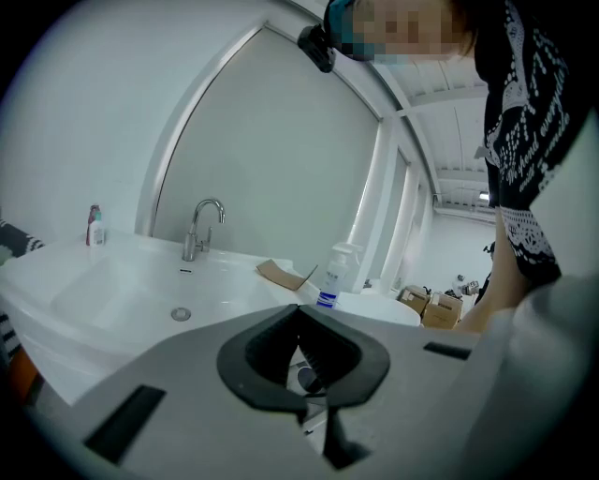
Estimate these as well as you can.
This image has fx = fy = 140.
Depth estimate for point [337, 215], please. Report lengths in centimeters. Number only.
120.4

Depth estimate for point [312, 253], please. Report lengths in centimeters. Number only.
113.5

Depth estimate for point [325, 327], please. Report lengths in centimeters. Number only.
6.9

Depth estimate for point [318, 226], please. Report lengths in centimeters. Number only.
110.9

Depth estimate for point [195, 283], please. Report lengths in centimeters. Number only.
41.4

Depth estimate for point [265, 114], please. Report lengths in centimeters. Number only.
68.8

